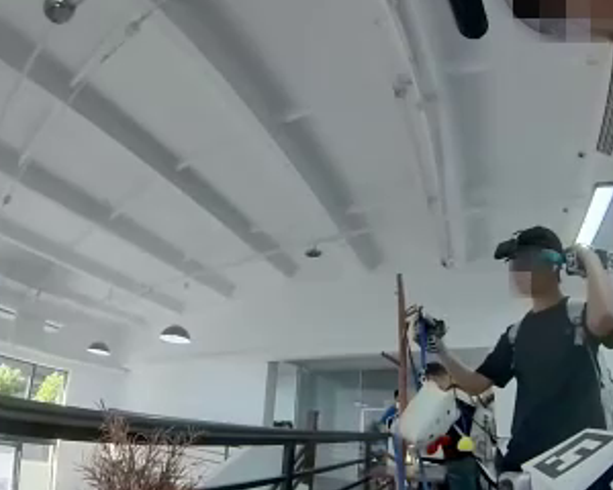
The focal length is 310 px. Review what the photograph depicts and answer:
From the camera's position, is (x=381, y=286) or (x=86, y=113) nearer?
(x=86, y=113)

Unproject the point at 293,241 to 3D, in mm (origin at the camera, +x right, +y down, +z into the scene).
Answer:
(-204, -53, 4884)

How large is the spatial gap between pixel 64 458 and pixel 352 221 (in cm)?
763.0

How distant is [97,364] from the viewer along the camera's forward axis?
583.4cm

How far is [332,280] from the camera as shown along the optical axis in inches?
210.10

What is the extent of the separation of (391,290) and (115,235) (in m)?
4.305

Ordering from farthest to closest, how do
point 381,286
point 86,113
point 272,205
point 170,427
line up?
point 381,286 → point 272,205 → point 86,113 → point 170,427

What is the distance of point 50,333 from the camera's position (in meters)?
5.109

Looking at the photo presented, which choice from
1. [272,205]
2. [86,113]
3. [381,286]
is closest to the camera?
[86,113]

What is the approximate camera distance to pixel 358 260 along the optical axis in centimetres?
471.4

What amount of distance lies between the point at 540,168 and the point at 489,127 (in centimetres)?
80.2

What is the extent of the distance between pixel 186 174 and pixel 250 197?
2.747 feet

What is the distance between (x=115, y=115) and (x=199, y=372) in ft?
14.733

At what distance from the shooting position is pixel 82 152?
10.926 feet

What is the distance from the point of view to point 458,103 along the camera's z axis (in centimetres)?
259.2

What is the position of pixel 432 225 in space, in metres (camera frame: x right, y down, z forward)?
(1.654, -0.309, 4.085)

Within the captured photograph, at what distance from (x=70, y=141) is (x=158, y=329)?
4574 mm

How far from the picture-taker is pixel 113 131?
9.972ft

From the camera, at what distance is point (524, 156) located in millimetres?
2866

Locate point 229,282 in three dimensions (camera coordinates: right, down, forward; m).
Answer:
(-1.492, 0.696, 5.932)

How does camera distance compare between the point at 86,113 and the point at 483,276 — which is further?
the point at 483,276

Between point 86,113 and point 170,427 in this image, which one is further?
point 86,113

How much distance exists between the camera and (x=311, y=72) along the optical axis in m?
2.609
